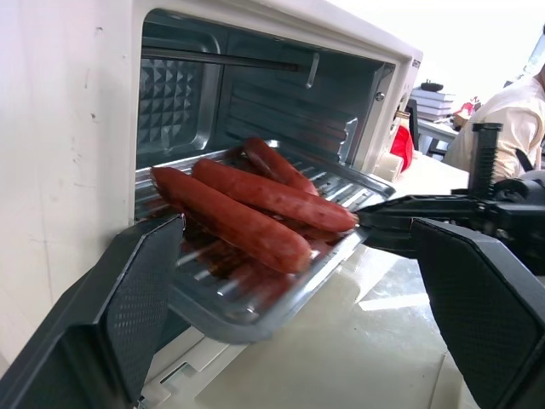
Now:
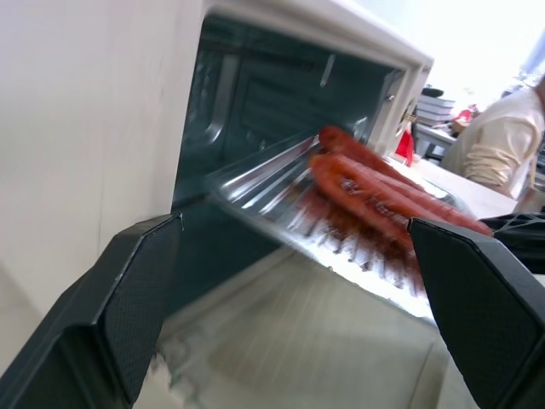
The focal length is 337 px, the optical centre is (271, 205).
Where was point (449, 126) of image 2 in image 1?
[451, 120]
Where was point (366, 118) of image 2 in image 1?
[357, 118]
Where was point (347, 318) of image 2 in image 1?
[347, 328]
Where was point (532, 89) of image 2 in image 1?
[533, 76]
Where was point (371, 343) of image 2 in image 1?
[374, 354]
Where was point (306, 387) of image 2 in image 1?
out of view
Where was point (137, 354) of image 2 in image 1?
on the gripper
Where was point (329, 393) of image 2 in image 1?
out of view
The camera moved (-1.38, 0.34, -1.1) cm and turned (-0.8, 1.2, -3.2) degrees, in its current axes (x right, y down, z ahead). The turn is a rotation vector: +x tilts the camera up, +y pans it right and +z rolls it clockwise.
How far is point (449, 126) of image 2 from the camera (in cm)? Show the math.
In image 1: (451, 120)
Lens distortion: small
With the camera's turn undone = (451, 120) rotated by (0.8, -1.2, 3.2) degrees = (447, 126)
Shift in x = 447 - 449 = -2 px, too small to triangulate
Estimated depth ≈ 131.6 cm
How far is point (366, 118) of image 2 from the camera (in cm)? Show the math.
In image 1: (357, 118)
Lens distortion: small
With the camera's turn undone = (357, 118) rotated by (0.8, -1.2, 3.2) degrees = (355, 118)
Shift in x = 355 - 366 = -11 px
Pixels from centre = 355 - 271 = 84 px
Depth = (focal length · move right - pixels from centre · move ahead) / shift = (337 · (-1.38) - 84 · (-1.1)) / (-11) = (-465.06 - (-92.4)) / (-11) = -372.66 / (-11) = 33.9 cm
